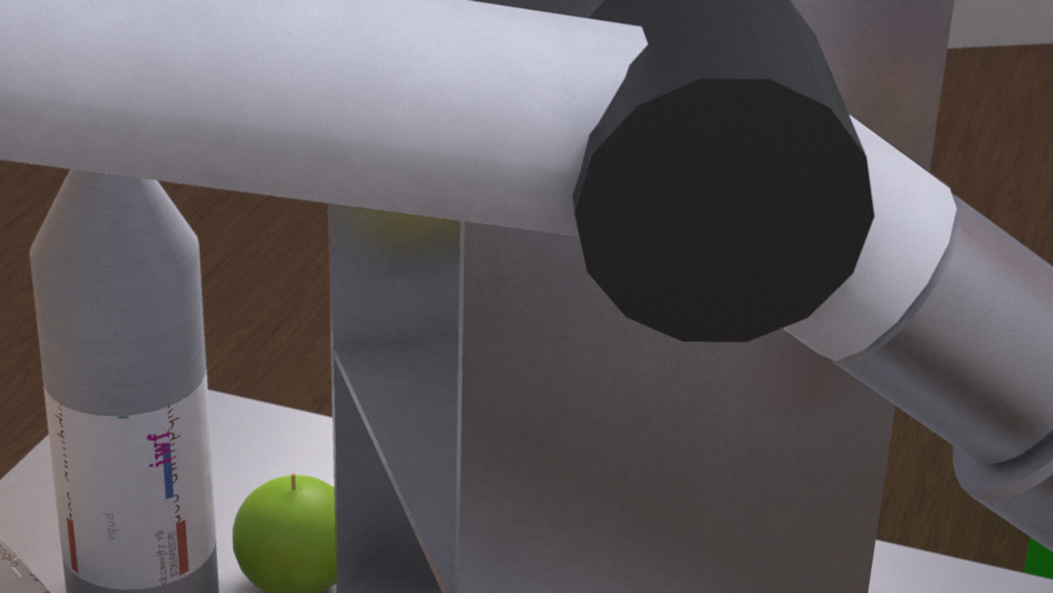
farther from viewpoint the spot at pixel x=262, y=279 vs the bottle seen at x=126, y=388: spot at pixel x=262, y=279
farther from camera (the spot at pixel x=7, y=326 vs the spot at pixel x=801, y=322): spot at pixel x=7, y=326
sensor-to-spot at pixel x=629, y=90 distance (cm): 54.2
